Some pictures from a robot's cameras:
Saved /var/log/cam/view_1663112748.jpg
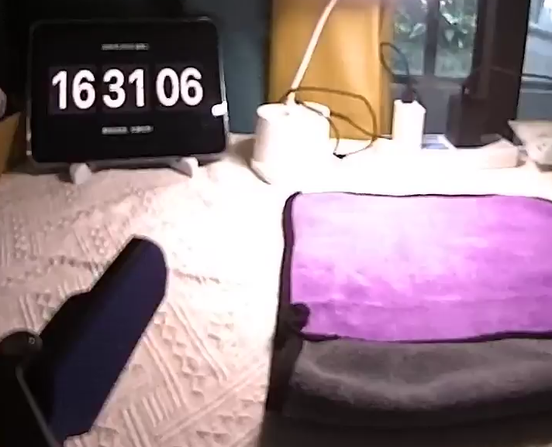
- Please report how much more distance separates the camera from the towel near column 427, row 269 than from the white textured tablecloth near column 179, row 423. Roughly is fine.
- It's 132 mm farther away.
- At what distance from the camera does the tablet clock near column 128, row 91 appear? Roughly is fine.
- Somewhere near 549 mm.
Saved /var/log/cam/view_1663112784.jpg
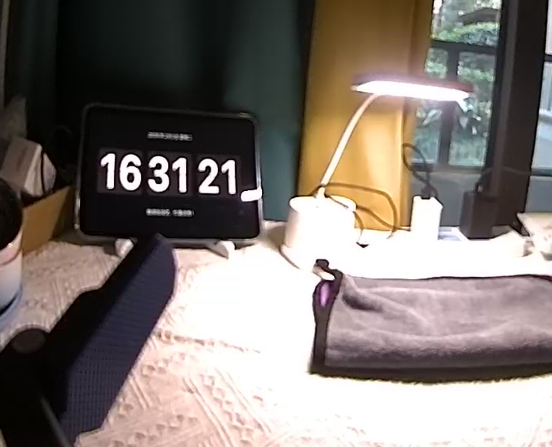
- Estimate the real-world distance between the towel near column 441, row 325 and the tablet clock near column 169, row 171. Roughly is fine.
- About 395 mm apart.
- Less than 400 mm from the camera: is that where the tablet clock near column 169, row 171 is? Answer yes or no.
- no
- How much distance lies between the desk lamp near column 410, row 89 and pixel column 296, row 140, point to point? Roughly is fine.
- Roughly 241 mm.
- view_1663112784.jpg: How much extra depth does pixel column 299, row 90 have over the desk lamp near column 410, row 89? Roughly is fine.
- That's about 177 mm.
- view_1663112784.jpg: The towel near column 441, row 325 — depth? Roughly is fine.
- 468 mm, roughly.
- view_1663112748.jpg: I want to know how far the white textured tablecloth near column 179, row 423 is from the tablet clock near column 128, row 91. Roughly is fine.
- They're about 418 mm apart.
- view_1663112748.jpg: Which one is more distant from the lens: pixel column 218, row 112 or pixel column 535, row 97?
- Probably pixel column 535, row 97.
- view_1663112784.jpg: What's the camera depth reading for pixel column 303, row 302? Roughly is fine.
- It's 527 mm away.
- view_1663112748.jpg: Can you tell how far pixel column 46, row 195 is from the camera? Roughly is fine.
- Pixel column 46, row 195 sits about 485 mm away.
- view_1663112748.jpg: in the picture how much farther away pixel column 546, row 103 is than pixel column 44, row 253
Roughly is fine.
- Just about 1761 mm.
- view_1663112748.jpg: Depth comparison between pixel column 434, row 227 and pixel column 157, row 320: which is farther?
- I'd go with pixel column 434, row 227.
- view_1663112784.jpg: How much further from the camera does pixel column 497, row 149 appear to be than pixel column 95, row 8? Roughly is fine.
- Estimated 164 mm.
